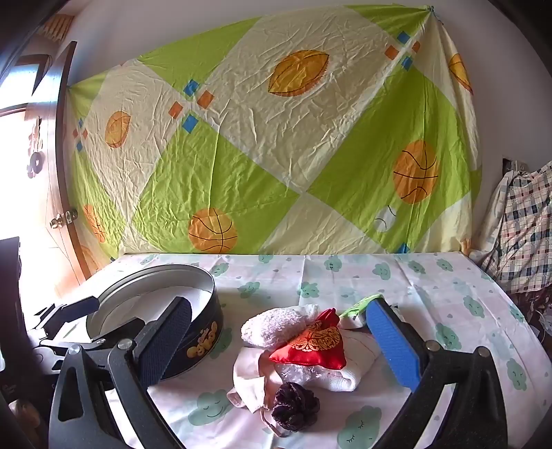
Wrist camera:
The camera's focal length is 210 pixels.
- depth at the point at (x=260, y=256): 579mm
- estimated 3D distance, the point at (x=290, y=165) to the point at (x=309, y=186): 68mm
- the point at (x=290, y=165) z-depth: 462mm
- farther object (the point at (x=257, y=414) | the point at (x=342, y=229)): the point at (x=342, y=229)
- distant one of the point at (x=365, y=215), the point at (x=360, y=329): the point at (x=365, y=215)
